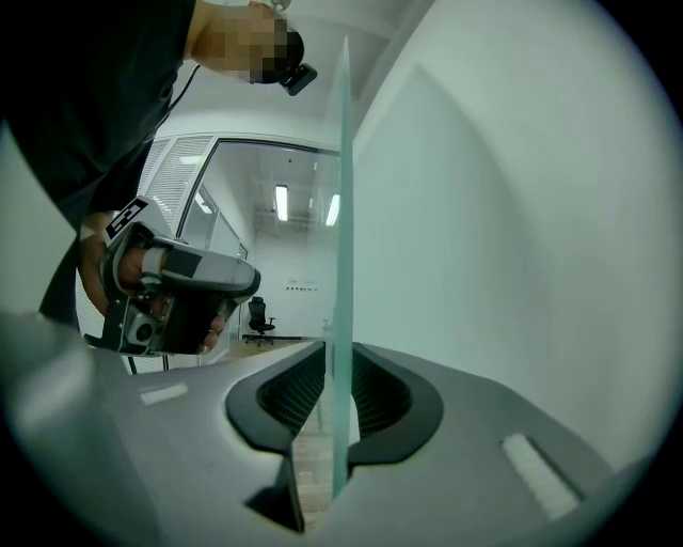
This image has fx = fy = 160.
Prompt: the depth at the office chair (m)? Just the number.
Response: 2.98

Prompt: Estimate the distance from the camera to the spot at pixel (257, 302). I need it in m. Just the number.
Response: 3.04

